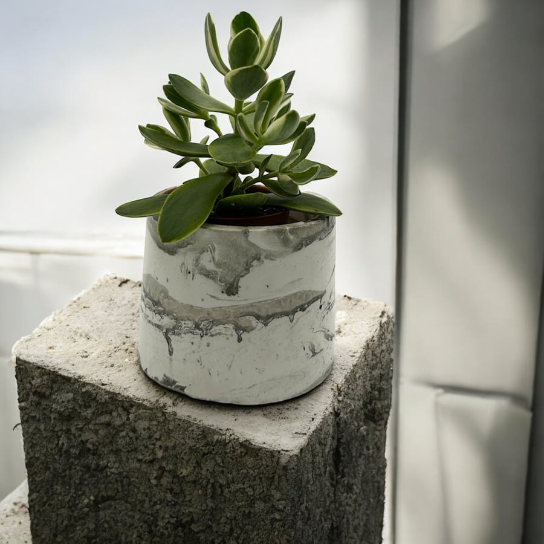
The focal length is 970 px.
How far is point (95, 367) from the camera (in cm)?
59.8
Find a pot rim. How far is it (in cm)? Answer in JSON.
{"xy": [265, 228], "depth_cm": 52.6}
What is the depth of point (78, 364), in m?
0.599
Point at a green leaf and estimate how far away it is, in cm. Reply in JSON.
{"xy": [297, 168], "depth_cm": 55.5}
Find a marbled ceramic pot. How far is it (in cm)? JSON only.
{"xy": [240, 310], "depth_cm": 53.3}
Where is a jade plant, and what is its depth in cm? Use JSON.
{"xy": [235, 145], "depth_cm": 52.3}
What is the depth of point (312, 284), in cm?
54.9
